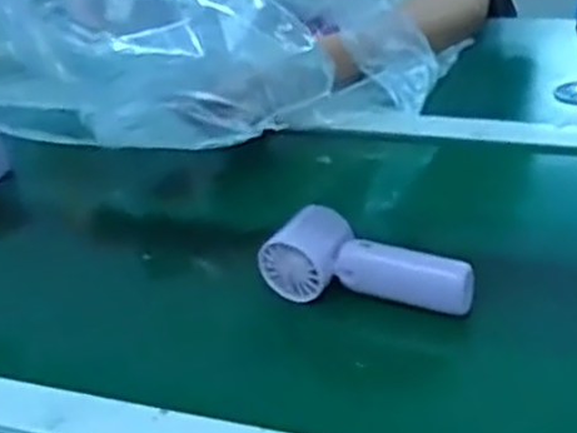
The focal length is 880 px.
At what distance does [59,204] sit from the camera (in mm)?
960

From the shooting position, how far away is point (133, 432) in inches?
22.40

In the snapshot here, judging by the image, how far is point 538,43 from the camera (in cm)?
116.1

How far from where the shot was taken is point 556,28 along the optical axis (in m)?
1.167

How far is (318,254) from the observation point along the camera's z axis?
65.2 cm

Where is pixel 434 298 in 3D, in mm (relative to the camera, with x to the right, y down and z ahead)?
(103, 57, 608)

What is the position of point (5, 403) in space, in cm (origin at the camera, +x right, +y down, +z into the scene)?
(-18.8, 12.7, 61.4)

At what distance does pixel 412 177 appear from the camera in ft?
3.208

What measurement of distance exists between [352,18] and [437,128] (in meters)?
0.162

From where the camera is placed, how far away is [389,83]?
878mm

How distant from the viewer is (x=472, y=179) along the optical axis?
99.0cm

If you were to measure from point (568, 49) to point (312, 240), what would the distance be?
60.7 centimetres

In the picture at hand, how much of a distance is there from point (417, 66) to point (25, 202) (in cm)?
42.1

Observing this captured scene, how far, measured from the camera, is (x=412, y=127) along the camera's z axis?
2.868 feet

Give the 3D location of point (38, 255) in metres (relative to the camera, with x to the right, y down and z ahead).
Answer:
(-0.258, 0.044, 0.966)
